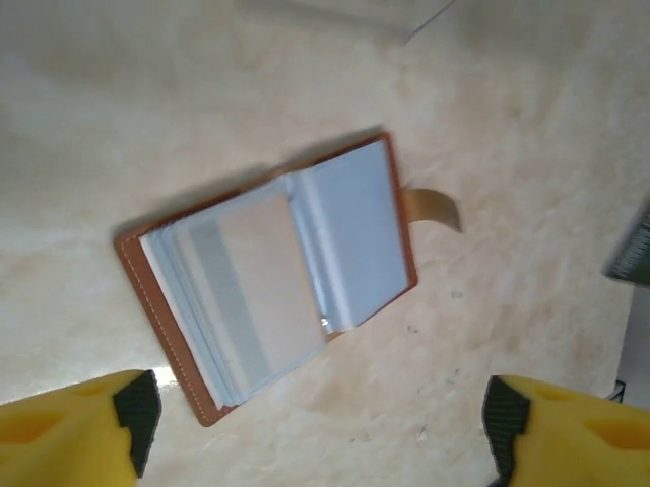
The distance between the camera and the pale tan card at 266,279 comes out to 0.19 metres.
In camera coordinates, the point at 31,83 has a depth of 0.14 metres.
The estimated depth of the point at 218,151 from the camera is 0.18 metres.
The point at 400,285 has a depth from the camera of 0.25 metres.
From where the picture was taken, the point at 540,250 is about 0.38 metres away.
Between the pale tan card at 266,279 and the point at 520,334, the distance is 0.30 metres.
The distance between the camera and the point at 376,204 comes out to 0.23 metres.
